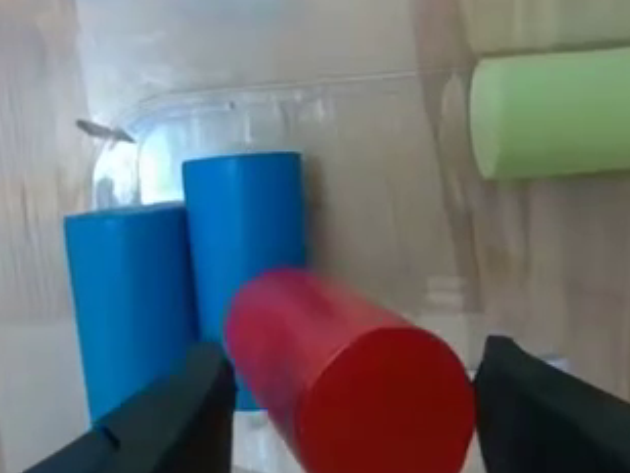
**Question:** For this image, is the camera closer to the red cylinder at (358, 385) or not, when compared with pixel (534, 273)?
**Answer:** yes

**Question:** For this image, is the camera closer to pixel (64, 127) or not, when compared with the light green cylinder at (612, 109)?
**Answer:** no

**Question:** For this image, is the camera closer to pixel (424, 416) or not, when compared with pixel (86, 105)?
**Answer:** yes

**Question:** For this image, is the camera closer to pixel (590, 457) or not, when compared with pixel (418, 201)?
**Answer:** yes

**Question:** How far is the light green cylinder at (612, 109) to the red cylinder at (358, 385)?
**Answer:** 10 cm

